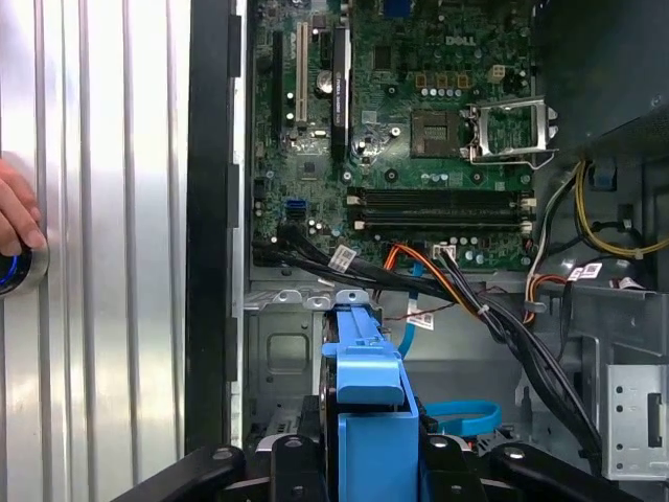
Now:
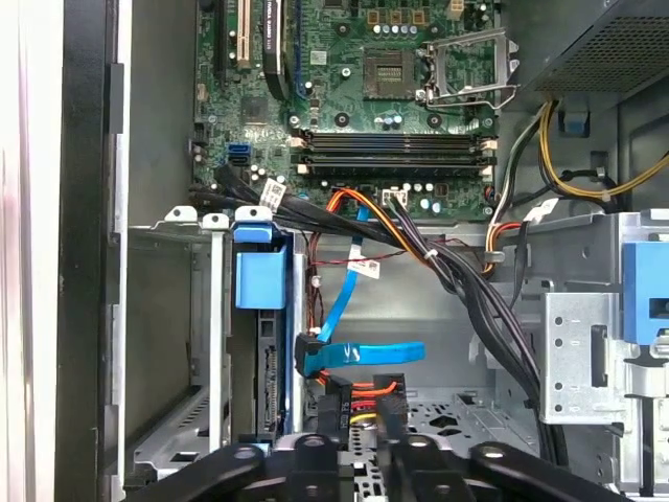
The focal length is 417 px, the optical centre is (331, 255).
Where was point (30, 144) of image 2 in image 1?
[92, 195]
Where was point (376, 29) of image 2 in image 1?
[424, 92]
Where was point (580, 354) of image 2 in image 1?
[638, 418]
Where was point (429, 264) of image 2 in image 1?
[481, 318]
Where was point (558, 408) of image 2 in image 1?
[619, 466]
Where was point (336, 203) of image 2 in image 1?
[392, 259]
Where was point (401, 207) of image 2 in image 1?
[453, 263]
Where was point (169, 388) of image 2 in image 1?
hidden
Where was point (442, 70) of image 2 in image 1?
[485, 131]
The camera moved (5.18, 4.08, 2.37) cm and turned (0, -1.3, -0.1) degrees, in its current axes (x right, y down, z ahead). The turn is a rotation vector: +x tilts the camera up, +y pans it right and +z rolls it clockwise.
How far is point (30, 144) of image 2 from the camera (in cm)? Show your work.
Same point in image 1: (92, 195)
Lens distortion: small
Without the rotation = (92, 195) rotated by (0, 1.3, 0.1) degrees = (105, 195)
Disparity in x = 105 - 30 = 75 px
Pixels from centre = 105 - 331 = -226 px
Depth = (focal length * move right - pixels from centre * move ahead) / disparity = (417 * 5.18 - (-226) * 2.37) / 75 = (2160.06 - (-535.62)) / 75 = 2695.68 / 75 = 35.9 cm
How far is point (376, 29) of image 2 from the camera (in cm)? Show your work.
Same point in image 1: (424, 92)
Lens distortion: small
Without the rotation = (424, 92) rotated by (0, 1.3, 0.1) degrees = (434, 91)
Disparity in y = 91 - 29 = 62 px
Pixels from centre = 91 - 255 = -164 px
Depth = (focal length * move down - pixels from centre * move ahead) / disparity = (417 * 4.08 - (-164) * 2.37) / 62 = (1701.36 - (-388.68)) / 62 = 2090.04 / 62 = 33.7 cm
